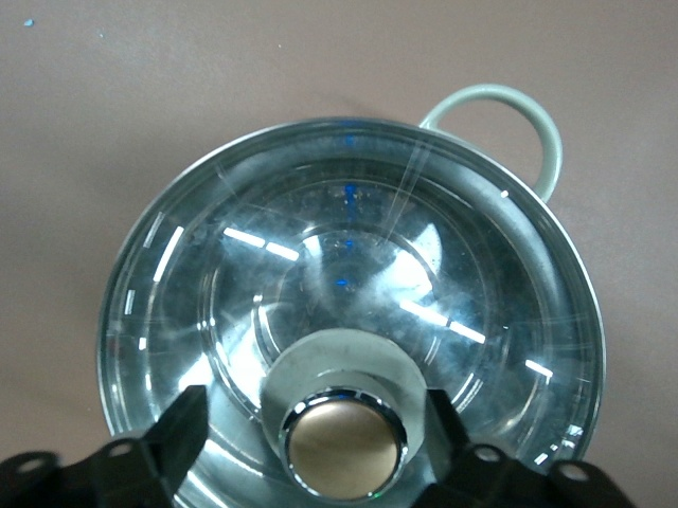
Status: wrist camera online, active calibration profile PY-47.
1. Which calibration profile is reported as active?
The active calibration profile is PY-47.
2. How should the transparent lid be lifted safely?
It should be grasped firmly by its knob and raised slowly while being kept level.
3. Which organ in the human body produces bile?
The liver
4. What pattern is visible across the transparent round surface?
Concentric rings
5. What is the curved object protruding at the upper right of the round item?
It is a pale loop handle.
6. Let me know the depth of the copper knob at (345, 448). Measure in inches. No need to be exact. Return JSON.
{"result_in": 5}
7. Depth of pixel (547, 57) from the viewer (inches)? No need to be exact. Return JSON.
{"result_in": 12}
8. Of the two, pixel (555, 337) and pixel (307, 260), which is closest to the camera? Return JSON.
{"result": "pixel (555, 337)"}
